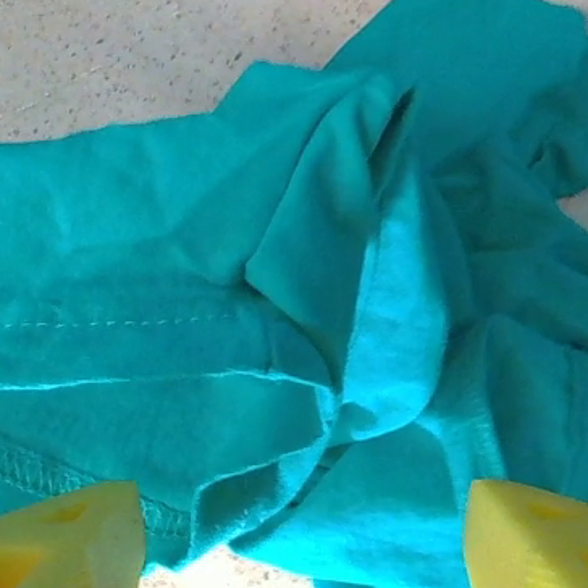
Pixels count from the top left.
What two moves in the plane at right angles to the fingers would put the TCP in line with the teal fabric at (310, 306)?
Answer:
Right 2 millimetres, up 20 millimetres
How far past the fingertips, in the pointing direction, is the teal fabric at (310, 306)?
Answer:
26 millimetres
